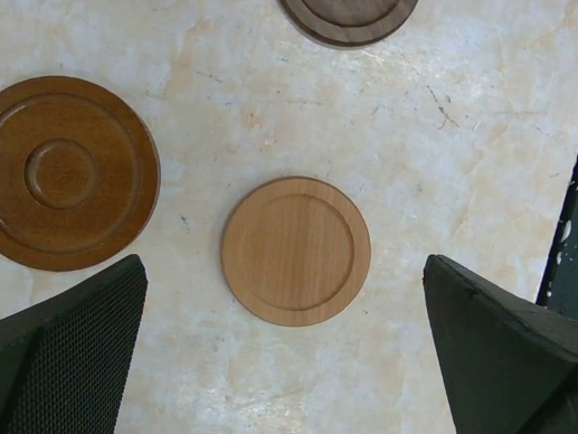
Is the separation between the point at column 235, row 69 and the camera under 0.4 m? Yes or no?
Yes.
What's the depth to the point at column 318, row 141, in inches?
11.5
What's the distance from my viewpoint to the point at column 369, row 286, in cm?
30.3
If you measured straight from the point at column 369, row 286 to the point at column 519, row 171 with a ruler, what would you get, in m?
0.120
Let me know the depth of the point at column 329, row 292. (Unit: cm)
29.4
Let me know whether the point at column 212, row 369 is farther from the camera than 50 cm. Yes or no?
No.
